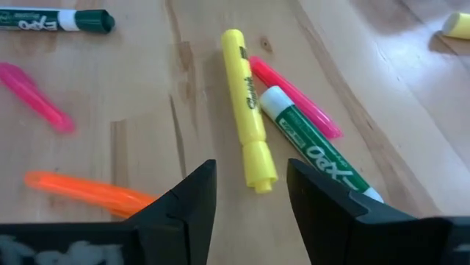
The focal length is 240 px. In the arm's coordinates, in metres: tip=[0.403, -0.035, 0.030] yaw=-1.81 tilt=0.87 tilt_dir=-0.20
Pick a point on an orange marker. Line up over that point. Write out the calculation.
Orange marker: pixel (123, 201)
Going straight down, the gripper lands at: (255, 187)
Gap right in the image ≈ -0.073 m
Gap up in the image ≈ -0.008 m
Image right, in the arm's axes = (cos(yaw), sin(yaw)) = (cos(-1.81), sin(-1.81)) = (-0.237, -0.972)
Image up, in the arm's axes = (-sin(yaw), cos(yaw)) = (0.972, -0.237)
Move = gap right · image right + gap up · image up = -0.073 · (-0.237, -0.972) + (-0.008) · (0.972, -0.237) = (0.010, 0.073) m
Target = tip + move = (0.403, -0.035) + (0.010, 0.073) = (0.413, 0.038) m
Length of the move = √(0.010² + 0.073²) = 0.074 m
Lined up to begin with (within 0.02 m)? 0.074 ≥ 0.02, so no
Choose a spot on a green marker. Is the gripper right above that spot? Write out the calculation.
Green marker: pixel (20, 18)
Going straight down, the gripper lands at: (255, 187)
Gap right in the image ≈ -0.186 m
Gap up in the image ≈ 0.137 m
Image right, in the arm's axes = (cos(yaw), sin(yaw)) = (cos(-1.81), sin(-1.81)) = (-0.237, -0.972)
Image up, in the arm's axes = (-sin(yaw), cos(yaw)) = (0.972, -0.237)
Move = gap right · image right + gap up · image up = -0.186 · (-0.237, -0.972) + 0.137 · (0.972, -0.237) = (0.177, 0.148) m
Target = tip + move = (0.403, -0.035) + (0.177, 0.148) = (0.580, 0.113) m
Length of the move = √(0.177² + 0.148²) = 0.231 m
Lined up (within 0.02 m)? 0.231 ≥ 0.02, so no
